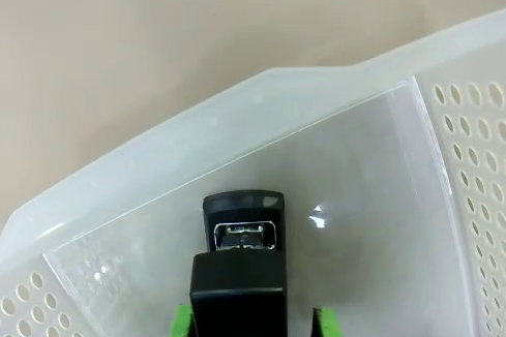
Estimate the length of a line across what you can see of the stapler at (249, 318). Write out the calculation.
True size: about 2.8 cm
Opposite edges: (195, 318), (287, 318)
Size in the image = 287 - 195 = 92 px
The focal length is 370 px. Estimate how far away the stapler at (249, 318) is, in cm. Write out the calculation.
Depth = focal length * true size / size in the image = 370 * 2.8 / 92 = 11.3 cm
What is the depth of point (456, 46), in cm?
13.0
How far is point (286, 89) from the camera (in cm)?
14.4
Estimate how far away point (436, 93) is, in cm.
12.7
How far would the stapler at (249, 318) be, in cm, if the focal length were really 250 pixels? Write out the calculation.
Depth = focal length * true size / size in the image = 250 * 2.8 / 92 = 7.6 cm
